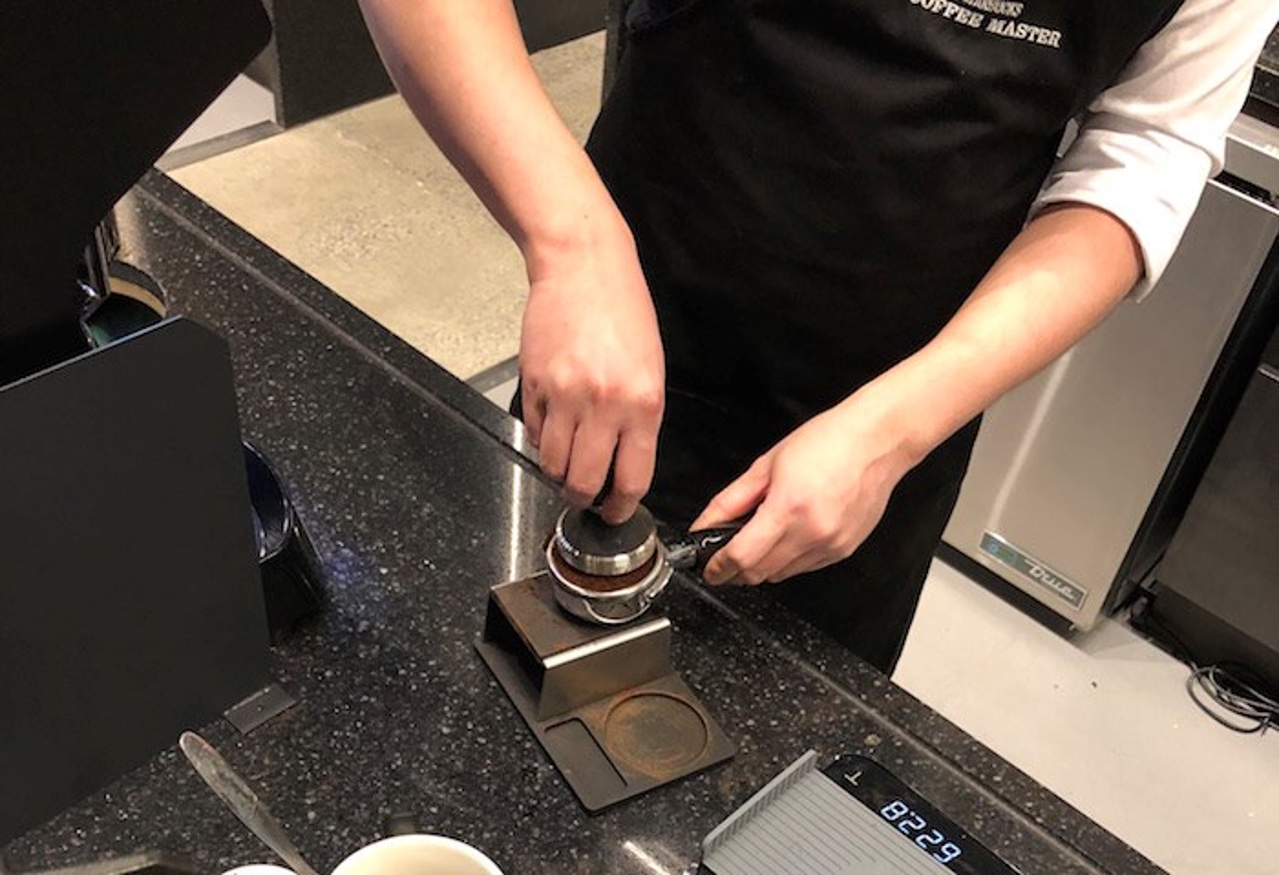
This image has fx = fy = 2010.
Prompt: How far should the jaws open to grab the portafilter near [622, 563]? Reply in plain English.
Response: It's about 2.7 inches across.

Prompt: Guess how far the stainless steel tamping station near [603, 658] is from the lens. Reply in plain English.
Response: 46.4 inches, roughly.

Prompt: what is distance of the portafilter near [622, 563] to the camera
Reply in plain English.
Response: That's 45.8 inches.

